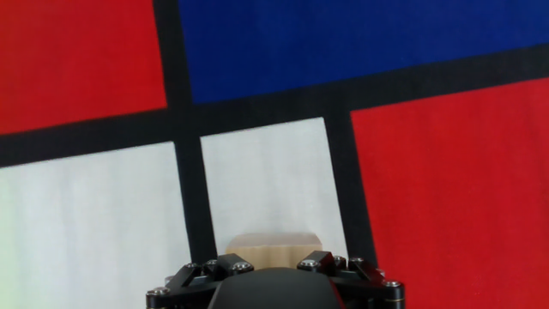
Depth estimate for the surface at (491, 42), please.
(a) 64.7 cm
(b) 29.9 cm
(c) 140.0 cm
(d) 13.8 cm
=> (b)
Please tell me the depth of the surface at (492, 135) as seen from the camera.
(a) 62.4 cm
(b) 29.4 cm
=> (b)
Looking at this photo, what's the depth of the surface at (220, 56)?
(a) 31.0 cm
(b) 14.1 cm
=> (a)
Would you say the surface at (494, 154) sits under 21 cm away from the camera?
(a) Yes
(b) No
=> (b)
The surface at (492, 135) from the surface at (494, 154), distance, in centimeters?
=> 1.4 cm
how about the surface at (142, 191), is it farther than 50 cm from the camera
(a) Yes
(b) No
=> (b)
